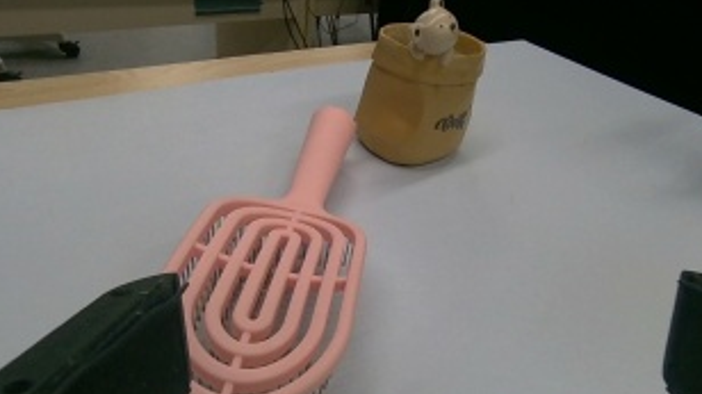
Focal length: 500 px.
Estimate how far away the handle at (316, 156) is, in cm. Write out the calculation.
Physical size ≈ 2.4 cm
Edges: (301, 151), (340, 164)
Size in pixels = √((340 − 301)² + (164 − 151)²) = 41 px
Distance = focal length × physical size ÷ size in pixels = 500 × 2.4 ÷ 41 = 29.3 cm
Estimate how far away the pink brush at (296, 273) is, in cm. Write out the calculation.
Physical size ≈ 6.6 cm
Edges: (191, 282), (361, 268)
Size in pixels = √((361 − 191)² + (282 − 268)²) = 171 px
Distance = focal length × physical size ÷ size in pixels = 500 × 6.6 ÷ 171 = 19.3 cm
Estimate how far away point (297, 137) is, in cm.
35.8
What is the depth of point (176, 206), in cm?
27.6
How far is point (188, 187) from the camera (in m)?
0.29
